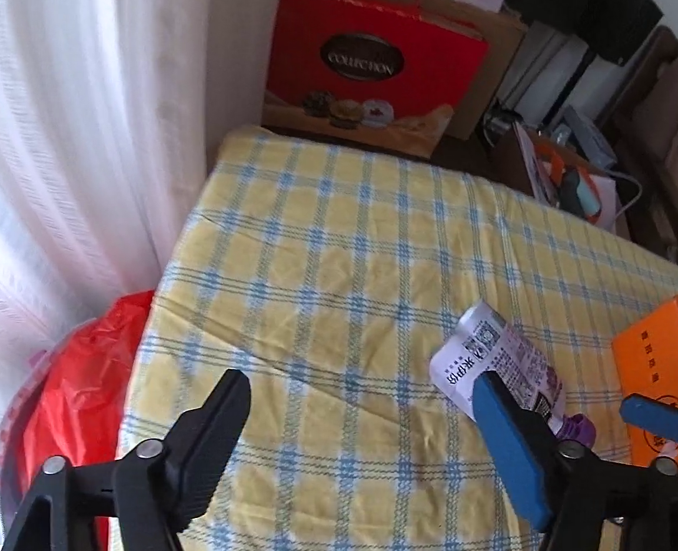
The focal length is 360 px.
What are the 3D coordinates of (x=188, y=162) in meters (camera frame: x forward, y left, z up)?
(0.238, 0.110, 0.082)

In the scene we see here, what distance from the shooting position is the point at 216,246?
0.709 ft

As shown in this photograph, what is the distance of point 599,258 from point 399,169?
21.9 cm

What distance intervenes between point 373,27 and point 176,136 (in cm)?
33.1

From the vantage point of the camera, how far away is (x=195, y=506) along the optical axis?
0.06 metres

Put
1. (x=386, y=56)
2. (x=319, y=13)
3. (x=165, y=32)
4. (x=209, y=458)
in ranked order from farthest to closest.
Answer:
1. (x=386, y=56)
2. (x=319, y=13)
3. (x=165, y=32)
4. (x=209, y=458)

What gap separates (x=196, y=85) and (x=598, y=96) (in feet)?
3.78

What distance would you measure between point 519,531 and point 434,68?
0.53 meters

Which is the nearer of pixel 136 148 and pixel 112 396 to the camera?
pixel 136 148

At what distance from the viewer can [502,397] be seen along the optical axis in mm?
90

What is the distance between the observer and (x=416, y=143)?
566 mm

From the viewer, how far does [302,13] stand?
0.38 m

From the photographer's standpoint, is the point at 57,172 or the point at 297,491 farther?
the point at 57,172

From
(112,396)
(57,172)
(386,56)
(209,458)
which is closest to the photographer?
(209,458)

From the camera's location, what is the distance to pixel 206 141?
0.917 feet

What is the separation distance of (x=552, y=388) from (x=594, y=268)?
16.5 centimetres

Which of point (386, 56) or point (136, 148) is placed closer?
point (136, 148)

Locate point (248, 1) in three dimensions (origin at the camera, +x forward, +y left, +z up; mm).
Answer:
(244, 84, 239)

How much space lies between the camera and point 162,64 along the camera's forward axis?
0.537 ft

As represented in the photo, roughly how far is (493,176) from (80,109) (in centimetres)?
64.1

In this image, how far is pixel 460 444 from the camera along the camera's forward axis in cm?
17.6

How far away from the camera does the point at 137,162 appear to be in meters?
0.22

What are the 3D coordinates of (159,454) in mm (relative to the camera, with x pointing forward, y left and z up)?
(66, 40, -39)
